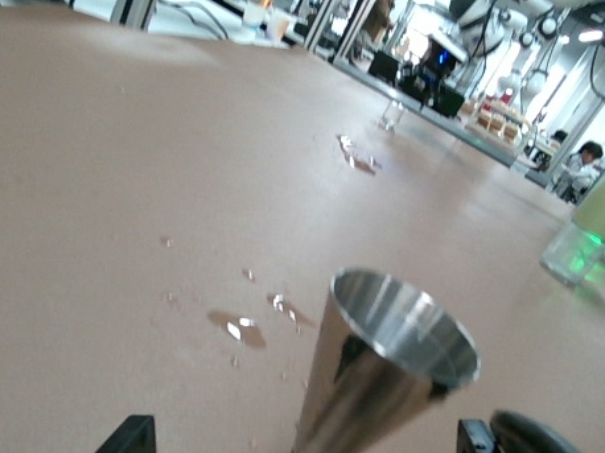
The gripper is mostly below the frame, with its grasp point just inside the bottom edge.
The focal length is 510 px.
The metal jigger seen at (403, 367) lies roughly 6.0 centimeters from the fingertips.
